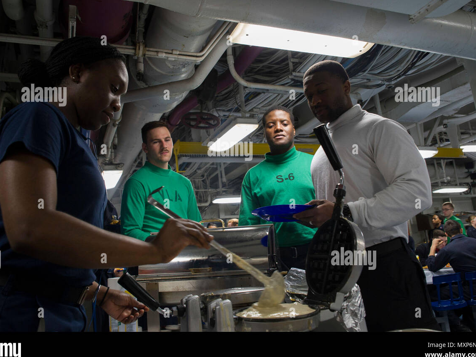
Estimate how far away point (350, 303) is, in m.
1.043
